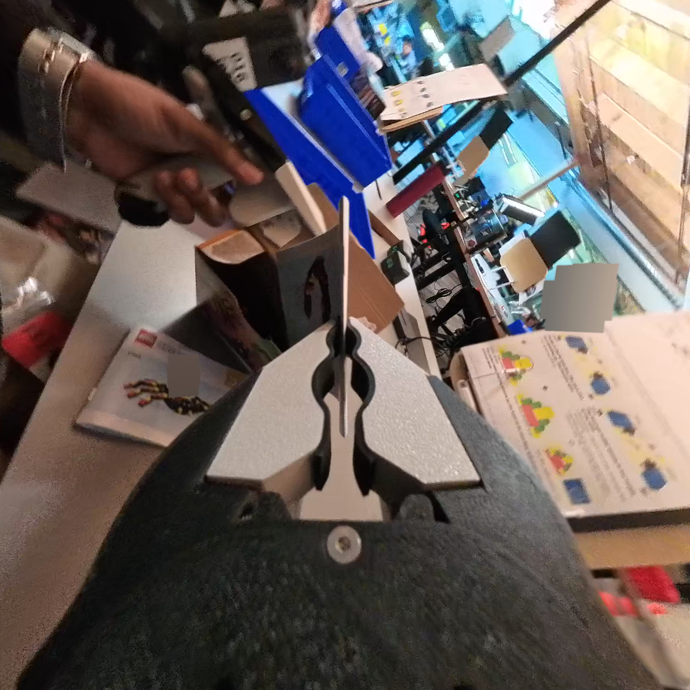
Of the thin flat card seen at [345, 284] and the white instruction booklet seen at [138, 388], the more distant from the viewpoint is the white instruction booklet.
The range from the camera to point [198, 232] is sixteen inches.
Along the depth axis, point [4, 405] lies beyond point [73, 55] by two inches.
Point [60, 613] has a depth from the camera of seven inches.
